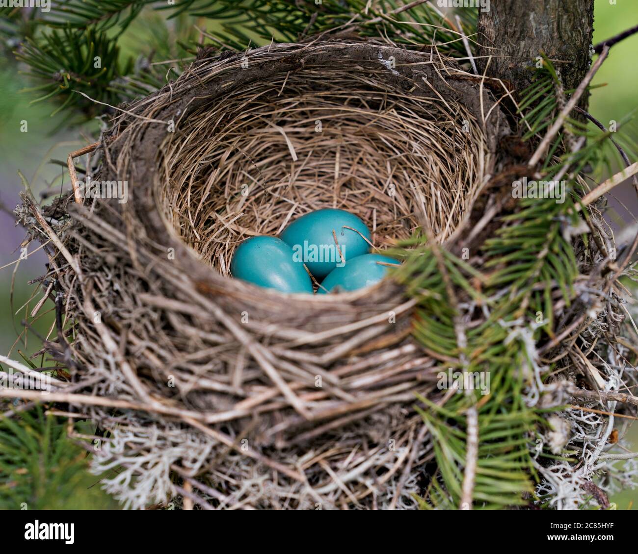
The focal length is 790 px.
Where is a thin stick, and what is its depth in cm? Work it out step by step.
Position in the image: (567, 110)
Edge pixels: (530, 165), (608, 47)
Apparent size = sqrt((608 - 530)^2 + (165 - 47)^2) = 141 px
Physical size: about 3.7 cm
Depth = focal length * physical size / apparent size = 790 * 3.7 / 141 = 20.7 cm
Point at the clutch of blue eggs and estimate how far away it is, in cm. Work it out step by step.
Position in the image: (316, 250)
Edge pixels: (230, 263), (397, 261)
Apparent size = sqrt((397 - 230)^2 + (263 - 261)^2) = 167 px
Physical size: about 5.3 cm
Depth = focal length * physical size / apparent size = 790 * 5.3 / 167 = 25.1 cm
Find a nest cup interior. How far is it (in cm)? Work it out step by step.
Position in the image: (319, 159)
Edge pixels: (163, 177), (474, 144)
Apparent size = sqrt((474 - 163)^2 + (177 - 144)^2) = 313 px
Physical size: about 10.5 cm
Depth = focal length * physical size / apparent size = 790 * 10.5 / 313 = 26.5 cm
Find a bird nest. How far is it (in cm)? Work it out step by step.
Position in the image: (248, 340)
Edge pixels: (165, 500), (362, 44)
Apparent size = sqrt((362 - 165)^2 + (500 - 44)^2) = 497 px
Physical size: about 13.0 cm
Depth = focal length * physical size / apparent size = 790 * 13.0 / 497 = 20.7 cm
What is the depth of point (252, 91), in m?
0.255
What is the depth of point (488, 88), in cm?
23.6
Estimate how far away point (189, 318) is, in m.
0.200
